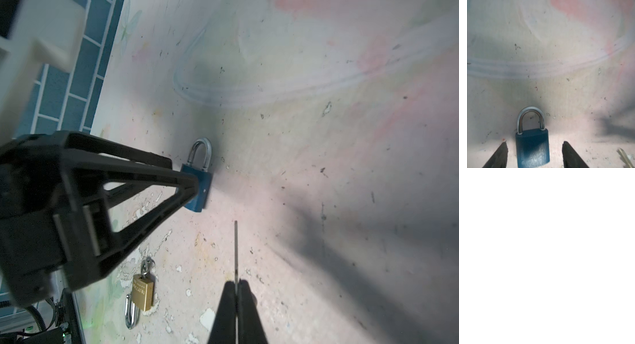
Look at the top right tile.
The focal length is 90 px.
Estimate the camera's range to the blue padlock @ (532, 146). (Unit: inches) 3.8 inches
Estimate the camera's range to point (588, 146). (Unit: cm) 13.7 centimeters
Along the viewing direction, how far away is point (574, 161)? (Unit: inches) 2.7 inches
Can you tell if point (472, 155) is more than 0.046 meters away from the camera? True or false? True
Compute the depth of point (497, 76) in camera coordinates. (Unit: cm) 9.7 centimeters
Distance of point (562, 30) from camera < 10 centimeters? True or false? False
